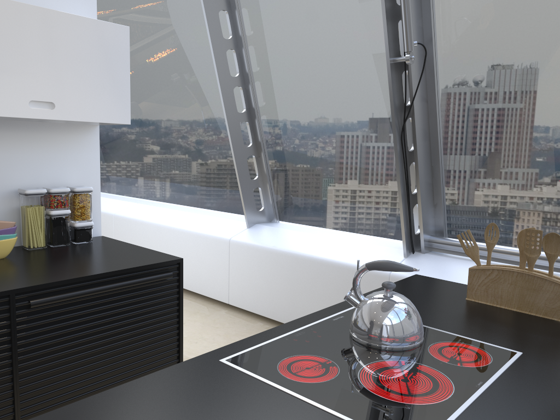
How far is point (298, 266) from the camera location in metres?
3.64

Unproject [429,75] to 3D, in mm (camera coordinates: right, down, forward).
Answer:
(928, -836, 3009)

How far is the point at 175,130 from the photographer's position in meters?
5.00

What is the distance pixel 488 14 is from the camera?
8.84ft

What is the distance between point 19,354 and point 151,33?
362 cm

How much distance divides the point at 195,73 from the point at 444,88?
7.83 feet

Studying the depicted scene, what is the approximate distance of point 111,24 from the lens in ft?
8.23

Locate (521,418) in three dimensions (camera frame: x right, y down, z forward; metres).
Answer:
(0.51, 0.44, 1.03)

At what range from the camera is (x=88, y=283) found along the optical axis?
2.06 m

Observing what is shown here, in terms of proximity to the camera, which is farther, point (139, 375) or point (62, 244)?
point (62, 244)

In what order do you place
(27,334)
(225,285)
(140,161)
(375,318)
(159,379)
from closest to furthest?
(159,379) < (375,318) < (27,334) < (225,285) < (140,161)

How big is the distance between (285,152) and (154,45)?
1.82 meters

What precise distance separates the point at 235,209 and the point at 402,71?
2349 mm

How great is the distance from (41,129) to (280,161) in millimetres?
2006

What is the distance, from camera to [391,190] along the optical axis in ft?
11.6

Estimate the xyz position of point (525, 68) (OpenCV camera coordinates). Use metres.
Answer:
(1.35, -0.78, 2.67)

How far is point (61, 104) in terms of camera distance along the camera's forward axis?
2.36 metres

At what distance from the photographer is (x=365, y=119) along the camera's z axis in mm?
3458

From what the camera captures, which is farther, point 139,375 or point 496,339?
point 139,375

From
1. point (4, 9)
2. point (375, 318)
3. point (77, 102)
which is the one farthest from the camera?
point (77, 102)

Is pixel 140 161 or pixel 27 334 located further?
pixel 140 161

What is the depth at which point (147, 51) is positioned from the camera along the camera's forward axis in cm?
485

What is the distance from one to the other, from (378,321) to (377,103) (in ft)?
7.42
